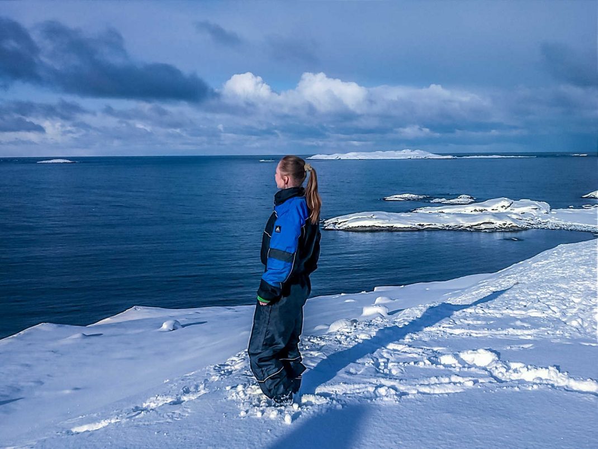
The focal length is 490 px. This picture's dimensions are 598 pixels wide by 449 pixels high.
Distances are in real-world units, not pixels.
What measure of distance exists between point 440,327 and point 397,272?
2141cm

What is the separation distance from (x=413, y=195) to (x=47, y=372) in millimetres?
63437

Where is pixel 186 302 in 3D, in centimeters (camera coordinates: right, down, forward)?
(-497, 347, 2183)

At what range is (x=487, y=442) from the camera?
3.66 m

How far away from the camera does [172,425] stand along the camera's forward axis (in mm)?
4039

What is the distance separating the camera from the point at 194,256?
31656mm

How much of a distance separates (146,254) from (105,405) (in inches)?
1100

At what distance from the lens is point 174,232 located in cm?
4162

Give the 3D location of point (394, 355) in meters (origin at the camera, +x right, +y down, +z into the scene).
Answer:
(1.12, 1.53, 5.74)

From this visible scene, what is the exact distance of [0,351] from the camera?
887cm

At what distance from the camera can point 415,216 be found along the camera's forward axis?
46281 millimetres

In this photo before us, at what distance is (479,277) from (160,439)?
1621 centimetres

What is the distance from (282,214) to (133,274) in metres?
25.1

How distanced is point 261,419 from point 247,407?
25 cm

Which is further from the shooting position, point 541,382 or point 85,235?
point 85,235

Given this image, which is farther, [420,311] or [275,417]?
[420,311]

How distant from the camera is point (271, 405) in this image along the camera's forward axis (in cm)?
426

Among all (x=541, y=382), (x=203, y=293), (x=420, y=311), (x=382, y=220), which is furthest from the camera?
(x=382, y=220)

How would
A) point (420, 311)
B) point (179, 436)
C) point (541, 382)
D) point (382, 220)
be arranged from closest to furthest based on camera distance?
point (179, 436) < point (541, 382) < point (420, 311) < point (382, 220)

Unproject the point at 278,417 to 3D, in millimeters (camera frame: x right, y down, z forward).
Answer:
(-171, 1581, 4027)

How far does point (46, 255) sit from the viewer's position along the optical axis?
3159 cm

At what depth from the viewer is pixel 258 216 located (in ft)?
166

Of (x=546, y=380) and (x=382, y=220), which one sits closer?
(x=546, y=380)
